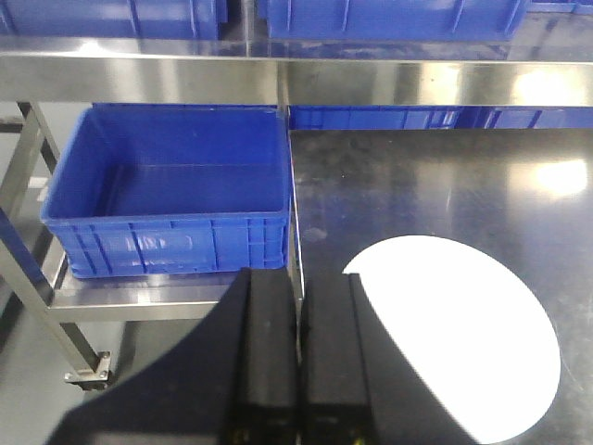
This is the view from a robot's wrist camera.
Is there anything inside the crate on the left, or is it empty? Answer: The crate on the left is empty.
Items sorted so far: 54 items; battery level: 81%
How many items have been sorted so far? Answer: So far, 54 items have been sorted.
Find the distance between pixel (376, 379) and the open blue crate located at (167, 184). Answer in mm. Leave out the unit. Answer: 1017
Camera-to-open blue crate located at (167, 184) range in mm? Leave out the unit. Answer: 1047
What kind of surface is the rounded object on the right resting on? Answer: a shiny metal tabletop
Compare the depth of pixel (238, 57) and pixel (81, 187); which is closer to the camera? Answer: pixel (238, 57)
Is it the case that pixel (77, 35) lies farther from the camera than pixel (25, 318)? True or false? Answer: false
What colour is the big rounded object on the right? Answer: It is white.
